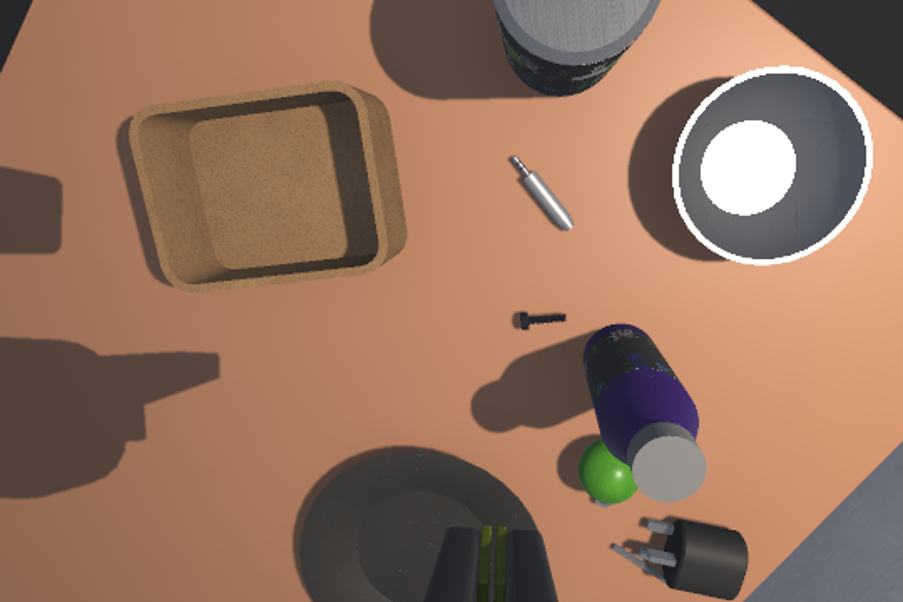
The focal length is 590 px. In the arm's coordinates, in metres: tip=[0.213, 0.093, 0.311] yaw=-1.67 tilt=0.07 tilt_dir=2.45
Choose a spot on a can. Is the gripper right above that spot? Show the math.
Can: pixel (569, 39)
Going straight down, the gripper lands at: (519, 283)
Offset right in the image ≈ 0.016 m
Offset up in the image ≈ 0.119 m
Image right, in the arm's axes = (cos(yaw), sin(yaw)) = (cos(-1.67), sin(-1.67)) = (-0.099, -0.995)
Image up, in the arm's axes = (-sin(yaw), cos(yaw)) = (0.995, -0.099)
Move = offset right · image right + offset up · image up = 0.016 · (-0.099, -0.995) + 0.119 · (0.995, -0.099) = (0.117, -0.028) m
Target = tip + move = (0.213, 0.093) + (0.117, -0.028) = (0.330, 0.065) m
Distance to move = √(0.117² + (-0.028)²) = 0.120 m
Lined up (within 0.02 m)? 0.120 ≥ 0.02, so no
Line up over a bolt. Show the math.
Bolt: pixel (542, 320)
Going straight down, the gripper lands at: (519, 283)
Offset right in the image ≈ 0.016 m
Offset up in the image ≈ -0.021 m
Image right, in the arm's axes = (cos(yaw), sin(yaw)) = (cos(-1.67), sin(-1.67)) = (-0.099, -0.995)
Image up, in the arm's axes = (-sin(yaw), cos(yaw)) = (0.995, -0.099)
Move = offset right · image right + offset up · image up = 0.016 · (-0.099, -0.995) + (-0.021) · (0.995, -0.099) = (-0.022, -0.014) m
Target = tip + move = (0.213, 0.093) + (-0.022, -0.014) = (0.191, 0.079) m
Distance to move = √((-0.022)² + (-0.014)²) = 0.026 m
Lined up already (within 0.02 m)? 0.026 ≥ 0.02, so no
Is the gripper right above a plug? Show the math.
Plug: pixel (545, 196)
Going straight down, the gripper lands at: (519, 283)
Offset right in the image ≈ 0.014 m
Offset up in the image ≈ 0.055 m
Image right, in the arm's axes = (cos(yaw), sin(yaw)) = (cos(-1.67), sin(-1.67)) = (-0.099, -0.995)
Image up, in the arm's axes = (-sin(yaw), cos(yaw)) = (0.995, -0.099)
Move = offset right · image right + offset up · image up = 0.014 · (-0.099, -0.995) + 0.055 · (0.995, -0.099) = (0.053, -0.019) m
Target = tip + move = (0.213, 0.093) + (0.053, -0.019) = (0.266, 0.074) m
Distance to move = √(0.053² + (-0.019)²) = 0.056 m
Lined up (within 0.02 m)? 0.056 ≥ 0.02, so no
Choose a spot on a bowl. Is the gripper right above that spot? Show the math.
Bowl: pixel (773, 166)
Going straight down, the gripper lands at: (519, 283)
Offset right in the image ≈ 0.144 m
Offset up in the image ≈ 0.077 m
Image right, in the arm's axes = (cos(yaw), sin(yaw)) = (cos(-1.67), sin(-1.67)) = (-0.099, -0.995)
Image up, in the arm's axes = (-sin(yaw), cos(yaw)) = (0.995, -0.099)
Move = offset right · image right + offset up · image up = 0.144 · (-0.099, -0.995) + 0.077 · (0.995, -0.099) = (0.062, -0.151) m
Target = tip + move = (0.213, 0.093) + (0.062, -0.151) = (0.275, -0.058) m
Distance to move = √(0.062² + (-0.151)²) = 0.163 m
Lined up (within 0.02 m)? 0.163 ≥ 0.02, so no
